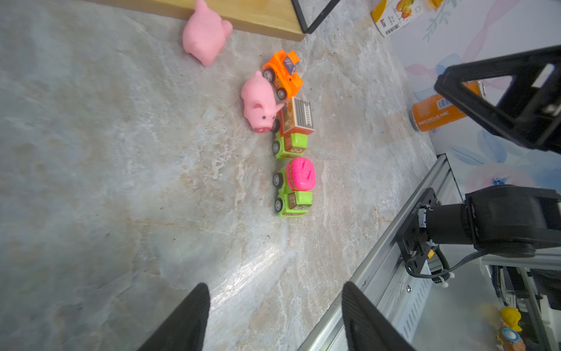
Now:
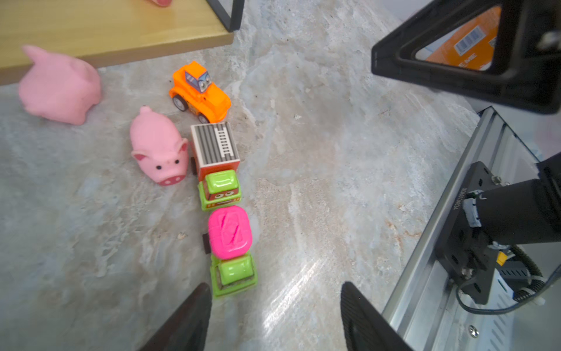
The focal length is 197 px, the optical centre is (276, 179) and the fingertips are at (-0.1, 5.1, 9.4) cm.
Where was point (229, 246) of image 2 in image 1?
[306, 181]
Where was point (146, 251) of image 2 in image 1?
[240, 172]
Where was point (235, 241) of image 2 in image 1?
[310, 179]
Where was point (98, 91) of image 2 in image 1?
[223, 47]
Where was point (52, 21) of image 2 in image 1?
out of view
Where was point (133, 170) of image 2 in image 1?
[235, 113]
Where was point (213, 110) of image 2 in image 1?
[292, 89]
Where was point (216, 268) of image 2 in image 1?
[290, 194]
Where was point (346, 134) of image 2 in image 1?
[360, 138]
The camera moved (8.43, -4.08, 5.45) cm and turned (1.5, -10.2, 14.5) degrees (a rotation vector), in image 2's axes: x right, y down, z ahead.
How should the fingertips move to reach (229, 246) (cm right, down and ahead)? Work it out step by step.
Same point in image 1: (306, 181)
Lens distortion: small
With the camera's turn undone = (306, 181) rotated by (-1.5, 10.2, -14.5) degrees = (343, 174)
Parallax in x = 343 - 229 = 114 px
Pixels from centre = 343 - 276 = 67 px
Depth = (focal length · move right - pixels from centre · move ahead) / parallax = (197 · 8.43 - 67 · 5.45) / 114 = (1660.71 - 365.15) / 114 = 1295.56 / 114 = 11.4 cm
Right of the camera ≈ -2.7 cm
Down from the camera ≈ 3.6 cm
From the fingertips = (right, down, depth) - fingertips = (-2.7, 3.6, 11.4) - (-0.1, 5.1, 9.4) = (-2.6, -1.5, 2.0) cm
Between the fingers? no
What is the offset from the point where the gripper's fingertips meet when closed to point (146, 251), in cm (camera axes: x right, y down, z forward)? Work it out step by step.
Same point in image 1: (240, 172)
Lens distortion: small
With the camera's turn undone = (240, 172) rotated by (-1.5, 10.2, -14.5) degrees = (275, 182)
Parallax in x = 275 - 146 = 129 px
Pixels from centre = 275 - 276 = -1 px
Depth = (focal length · move right - pixels from centre · move ahead) / parallax = (197 · 8.43 - (-1) · 5.45) / 129 = (1660.71 - (-5.45)) / 129 = 1666.16 / 129 = 12.9 cm
Right of the camera ≈ -8.5 cm
Down from the camera ≈ 4.4 cm
From the fingertips = (right, down, depth) - fingertips = (-8.5, 4.4, 12.9) - (-0.1, 5.1, 9.4) = (-8.4, -0.7, 3.5) cm
Between the fingers? no
